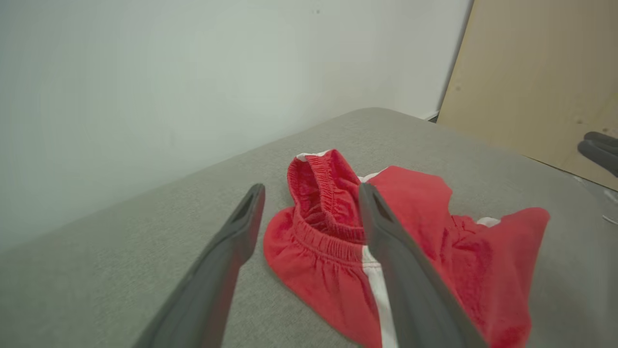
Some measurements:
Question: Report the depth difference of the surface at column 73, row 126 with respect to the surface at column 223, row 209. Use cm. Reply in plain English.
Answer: Looks like 5.9 cm.

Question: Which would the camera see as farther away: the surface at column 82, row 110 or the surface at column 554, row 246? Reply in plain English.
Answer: The surface at column 82, row 110 is further.

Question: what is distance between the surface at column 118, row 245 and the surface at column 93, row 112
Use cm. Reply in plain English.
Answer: Straight line: 25.9 cm.

